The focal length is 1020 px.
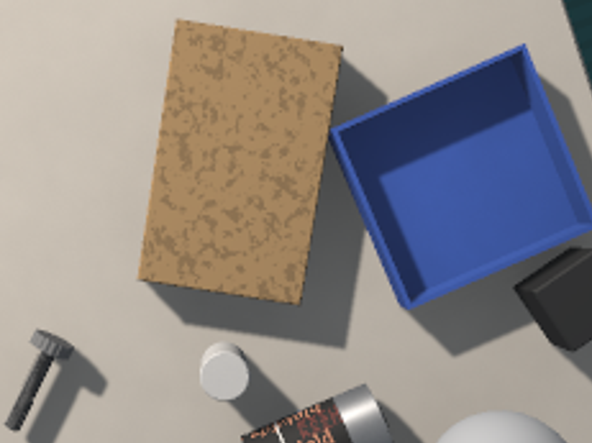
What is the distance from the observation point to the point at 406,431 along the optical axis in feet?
1.54

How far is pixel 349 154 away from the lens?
1.524 ft

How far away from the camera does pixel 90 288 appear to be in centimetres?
45.9

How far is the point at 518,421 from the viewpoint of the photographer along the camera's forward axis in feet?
1.41

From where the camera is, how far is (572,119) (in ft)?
1.56

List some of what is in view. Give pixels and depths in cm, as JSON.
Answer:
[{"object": "tray", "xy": [462, 177], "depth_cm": 46.8}, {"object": "box", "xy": [239, 162], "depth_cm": 44.4}, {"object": "bolt", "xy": [37, 375], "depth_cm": 44.4}, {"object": "cylinder", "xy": [224, 372], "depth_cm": 42.8}, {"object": "block", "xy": [575, 298], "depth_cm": 44.3}]
